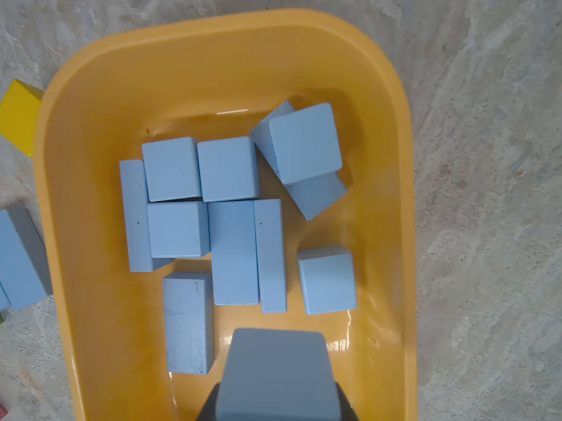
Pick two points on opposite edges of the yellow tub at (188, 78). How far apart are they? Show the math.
Real span ≈ 16.5 cm
Edges: (46, 244), (415, 238)
Span in the image = √((415 − 46)² + (244 − 238)²) = 369 px
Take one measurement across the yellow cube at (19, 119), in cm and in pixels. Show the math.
Real span ≈ 3.3 cm
Edges: (10, 141), (33, 86)
Span in the image = √((33 − 10)² + (141 − 86)²) = 60 px
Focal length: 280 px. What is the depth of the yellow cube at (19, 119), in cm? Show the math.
Depth = focal length × real span / span in the image = 280 × 3.3 / 60 = 15.4 cm
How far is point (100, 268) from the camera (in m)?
0.157
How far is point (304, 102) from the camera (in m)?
0.172
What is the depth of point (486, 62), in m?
0.167
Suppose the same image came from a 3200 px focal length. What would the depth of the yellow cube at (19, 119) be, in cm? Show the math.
Depth = focal length × real span / span in the image = 3200 × 3.3 / 60 = 176.0 cm
